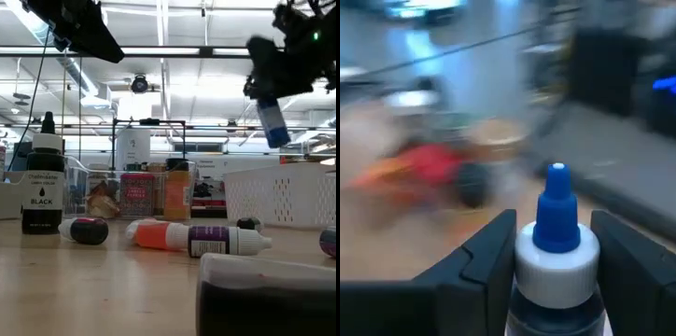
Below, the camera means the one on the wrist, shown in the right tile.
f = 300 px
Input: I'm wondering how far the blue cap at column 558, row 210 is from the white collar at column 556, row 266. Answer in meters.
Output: 0.016 meters
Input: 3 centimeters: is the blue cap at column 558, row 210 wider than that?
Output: no
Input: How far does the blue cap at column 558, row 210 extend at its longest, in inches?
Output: 1.0 inches
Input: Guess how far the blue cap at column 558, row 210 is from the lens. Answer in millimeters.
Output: 85 millimeters
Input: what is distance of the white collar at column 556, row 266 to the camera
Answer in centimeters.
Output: 8.5 centimeters
